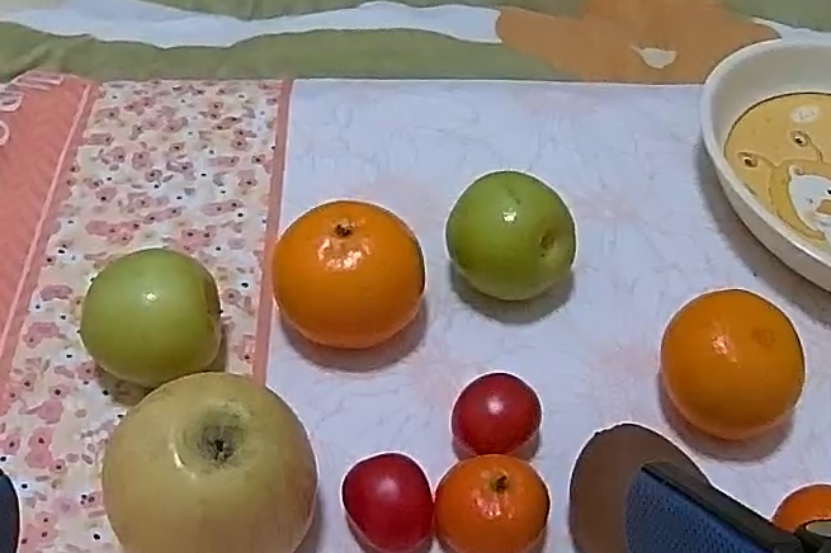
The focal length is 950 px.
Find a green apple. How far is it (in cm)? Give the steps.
Position in the image: (509, 222)
Edge pixels: (464, 190), (557, 283)
Apparent span = sqrt((557 - 464)^2 + (283 - 190)^2) = 132 px
Real span: about 5.4 cm
Distance from the camera = focal length * real span / apparent span = 950 * 5.4 / 132 = 38.9 cm
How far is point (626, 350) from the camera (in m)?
0.379
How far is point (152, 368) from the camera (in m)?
0.351
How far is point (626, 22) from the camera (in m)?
0.857
